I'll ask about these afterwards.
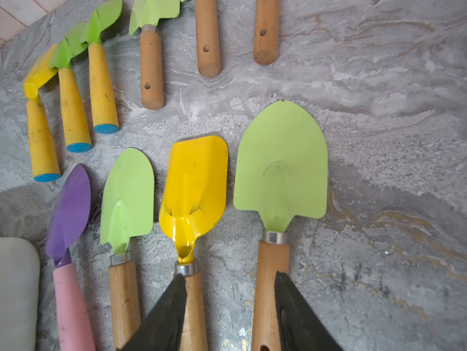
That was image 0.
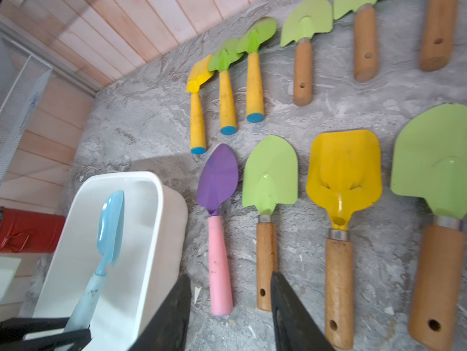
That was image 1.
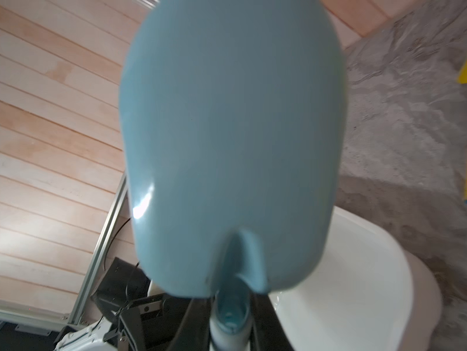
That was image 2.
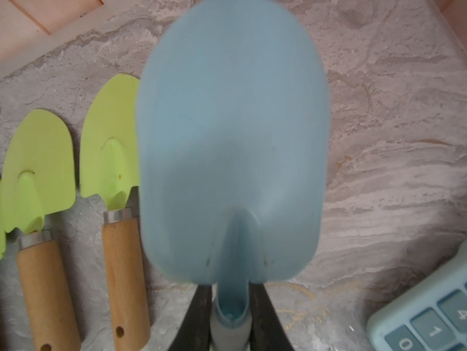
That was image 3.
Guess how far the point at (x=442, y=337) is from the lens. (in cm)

10.9 centimeters.

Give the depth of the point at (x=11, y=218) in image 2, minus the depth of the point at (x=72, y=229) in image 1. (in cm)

26.1 centimeters.

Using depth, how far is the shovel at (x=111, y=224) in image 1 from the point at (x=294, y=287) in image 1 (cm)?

22.8 centimeters.

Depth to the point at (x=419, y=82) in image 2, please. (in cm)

27.1 centimeters.

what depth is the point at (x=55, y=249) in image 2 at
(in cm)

63.5 centimeters.

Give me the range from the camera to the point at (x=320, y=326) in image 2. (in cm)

28.9 centimeters.

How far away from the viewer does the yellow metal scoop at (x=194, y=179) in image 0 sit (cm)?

17.3 centimeters.

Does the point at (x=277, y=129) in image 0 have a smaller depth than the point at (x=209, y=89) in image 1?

Yes.

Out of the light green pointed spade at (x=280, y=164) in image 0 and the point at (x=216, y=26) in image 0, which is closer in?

The light green pointed spade at (x=280, y=164) in image 0.

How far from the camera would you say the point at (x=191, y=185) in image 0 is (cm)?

17.1 centimeters.

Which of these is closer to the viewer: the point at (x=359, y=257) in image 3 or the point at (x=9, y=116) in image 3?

The point at (x=359, y=257) in image 3.

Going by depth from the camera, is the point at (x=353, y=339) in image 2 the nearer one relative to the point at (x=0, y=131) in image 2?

Yes.

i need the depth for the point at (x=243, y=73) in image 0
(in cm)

19.7 centimeters.

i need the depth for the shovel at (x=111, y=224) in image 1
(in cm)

24.7 centimeters.

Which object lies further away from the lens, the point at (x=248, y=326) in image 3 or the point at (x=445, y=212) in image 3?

The point at (x=445, y=212) in image 3.

